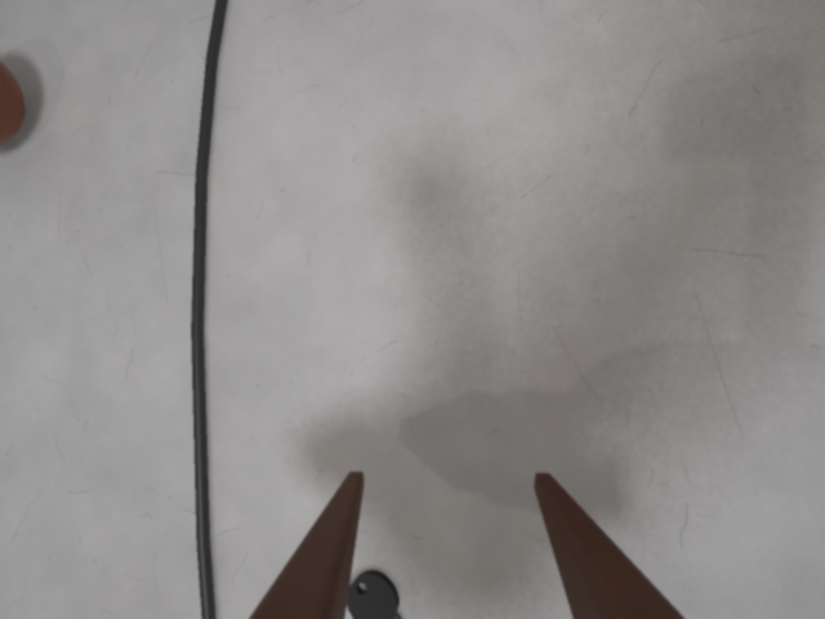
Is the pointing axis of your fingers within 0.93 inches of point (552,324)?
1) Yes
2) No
2

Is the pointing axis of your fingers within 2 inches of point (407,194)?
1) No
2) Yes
1

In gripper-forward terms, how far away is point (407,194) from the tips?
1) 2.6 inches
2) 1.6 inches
1

